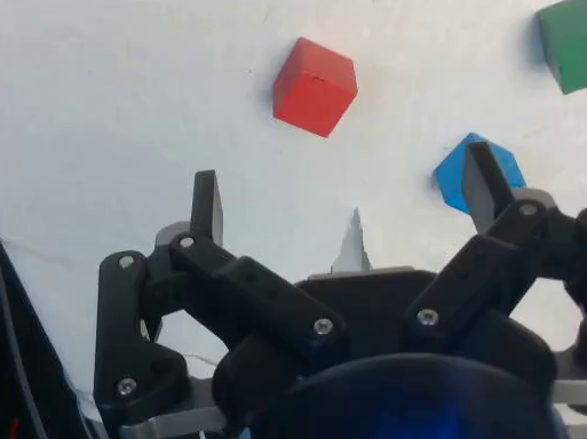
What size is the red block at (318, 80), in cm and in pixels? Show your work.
Physical size ~ 6.6 cm
Endpoints: (298, 126), (332, 51)
Apparent size = sqrt((332 - 298)**2 + (126 - 51)**2) = 82 px
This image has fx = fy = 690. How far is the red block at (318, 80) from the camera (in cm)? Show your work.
Depth = focal length * physical size / apparent size = 690 * 6.6 / 82 = 55.5 cm
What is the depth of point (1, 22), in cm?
55.8
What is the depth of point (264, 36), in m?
0.561
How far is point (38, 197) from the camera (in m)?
0.690
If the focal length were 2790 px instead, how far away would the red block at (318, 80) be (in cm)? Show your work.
Depth = focal length * physical size / apparent size = 2790 * 6.6 / 82 = 224.6 cm
